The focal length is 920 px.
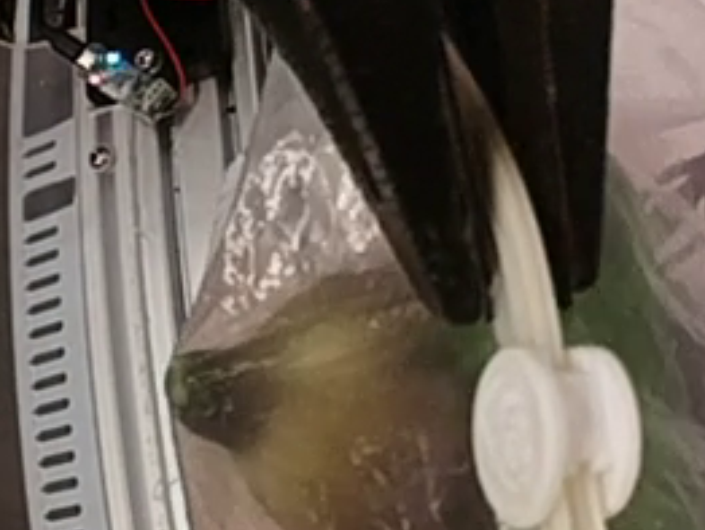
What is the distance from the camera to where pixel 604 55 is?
8.4 centimetres

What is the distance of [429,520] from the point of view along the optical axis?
0.107m

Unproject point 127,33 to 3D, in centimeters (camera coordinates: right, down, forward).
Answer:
(-10.4, -10.4, 40.2)

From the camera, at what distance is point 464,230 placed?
88 millimetres

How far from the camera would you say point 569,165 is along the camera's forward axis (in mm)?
88

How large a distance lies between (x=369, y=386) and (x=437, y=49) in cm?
5.1

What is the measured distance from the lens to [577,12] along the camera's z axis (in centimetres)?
8.1

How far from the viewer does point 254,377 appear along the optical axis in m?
0.127

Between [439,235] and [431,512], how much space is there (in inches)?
1.50

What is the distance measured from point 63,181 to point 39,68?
6.8cm

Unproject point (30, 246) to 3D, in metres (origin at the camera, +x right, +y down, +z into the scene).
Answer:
(-0.145, -0.009, 0.398)

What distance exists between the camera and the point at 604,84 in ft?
0.279

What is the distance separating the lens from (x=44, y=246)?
396mm

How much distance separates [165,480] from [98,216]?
4.70 inches

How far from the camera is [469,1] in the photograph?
0.326 ft

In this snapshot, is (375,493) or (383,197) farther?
(375,493)

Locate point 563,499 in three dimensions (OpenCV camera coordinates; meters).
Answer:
(0.017, 0.019, 0.072)

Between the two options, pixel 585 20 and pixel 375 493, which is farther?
pixel 375 493

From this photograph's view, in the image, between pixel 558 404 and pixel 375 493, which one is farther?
pixel 375 493
